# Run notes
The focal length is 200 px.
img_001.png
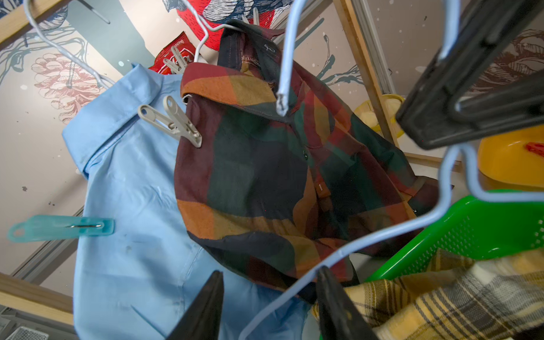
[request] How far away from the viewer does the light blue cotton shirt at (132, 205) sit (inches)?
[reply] 7.3 inches.
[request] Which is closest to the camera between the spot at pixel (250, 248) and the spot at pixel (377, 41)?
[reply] The spot at pixel (250, 248).
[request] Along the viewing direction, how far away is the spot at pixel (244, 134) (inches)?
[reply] 9.7 inches.
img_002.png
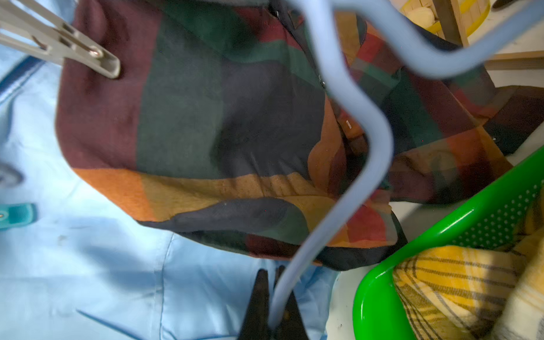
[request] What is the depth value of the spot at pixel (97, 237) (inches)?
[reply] 5.4 inches.
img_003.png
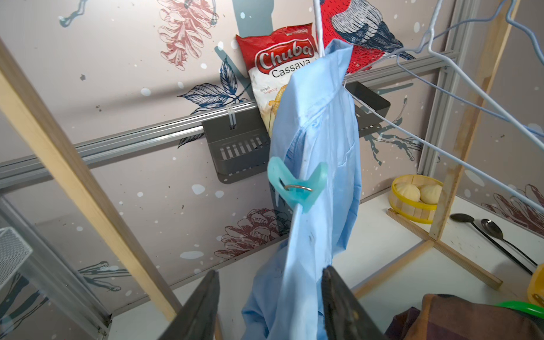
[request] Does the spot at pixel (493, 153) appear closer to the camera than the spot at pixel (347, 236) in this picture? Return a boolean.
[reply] False
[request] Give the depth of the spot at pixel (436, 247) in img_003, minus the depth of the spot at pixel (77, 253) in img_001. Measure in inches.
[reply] 16.1 inches.
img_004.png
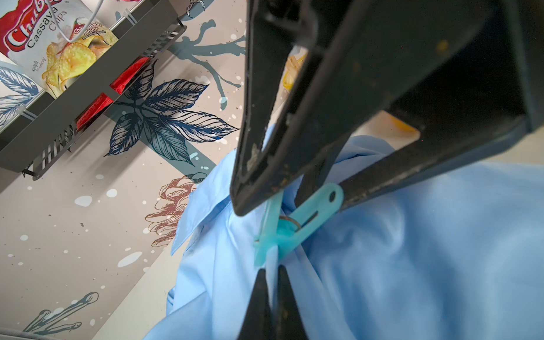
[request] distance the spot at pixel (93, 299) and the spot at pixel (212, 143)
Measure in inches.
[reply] 21.3 inches.
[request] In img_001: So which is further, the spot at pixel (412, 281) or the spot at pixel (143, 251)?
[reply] The spot at pixel (412, 281).
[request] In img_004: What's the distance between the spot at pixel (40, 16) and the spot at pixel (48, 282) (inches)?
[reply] 23.0 inches.
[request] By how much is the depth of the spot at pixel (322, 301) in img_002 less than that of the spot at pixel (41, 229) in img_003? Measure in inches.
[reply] 7.3 inches.
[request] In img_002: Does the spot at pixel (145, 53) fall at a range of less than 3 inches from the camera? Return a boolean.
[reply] False
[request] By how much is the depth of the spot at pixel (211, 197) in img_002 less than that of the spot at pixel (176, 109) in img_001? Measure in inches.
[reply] 1.4 inches.
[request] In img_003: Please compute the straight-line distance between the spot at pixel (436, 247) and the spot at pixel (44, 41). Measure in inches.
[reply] 37.3 inches.
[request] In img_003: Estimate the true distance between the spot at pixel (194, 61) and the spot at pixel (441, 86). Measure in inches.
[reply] 31.5 inches.
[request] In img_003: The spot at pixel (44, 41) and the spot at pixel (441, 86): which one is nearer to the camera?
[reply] The spot at pixel (44, 41).
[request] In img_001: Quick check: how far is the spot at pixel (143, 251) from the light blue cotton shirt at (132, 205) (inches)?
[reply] 1.6 inches.
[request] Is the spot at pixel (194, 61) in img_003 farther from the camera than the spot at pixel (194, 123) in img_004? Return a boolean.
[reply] False
